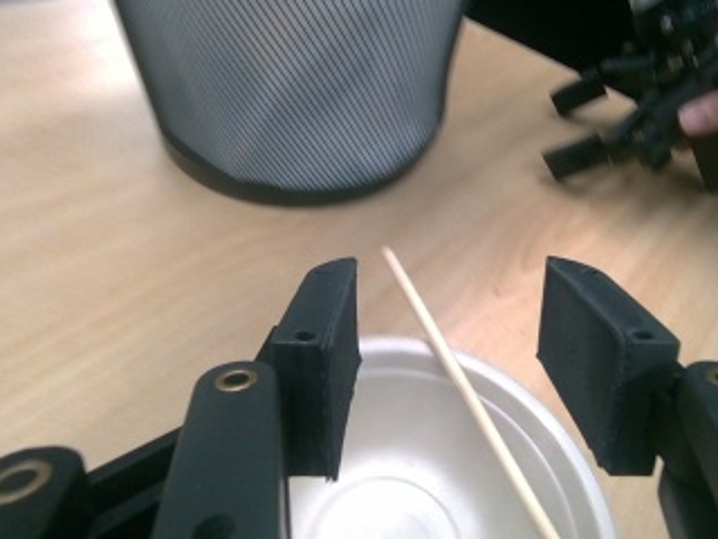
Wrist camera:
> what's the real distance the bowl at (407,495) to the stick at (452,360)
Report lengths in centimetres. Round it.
6
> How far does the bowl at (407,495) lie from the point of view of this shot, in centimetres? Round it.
19
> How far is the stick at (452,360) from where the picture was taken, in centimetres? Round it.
18
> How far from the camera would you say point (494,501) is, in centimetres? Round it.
18
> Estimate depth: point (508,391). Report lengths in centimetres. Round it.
17
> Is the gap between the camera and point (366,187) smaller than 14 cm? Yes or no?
no
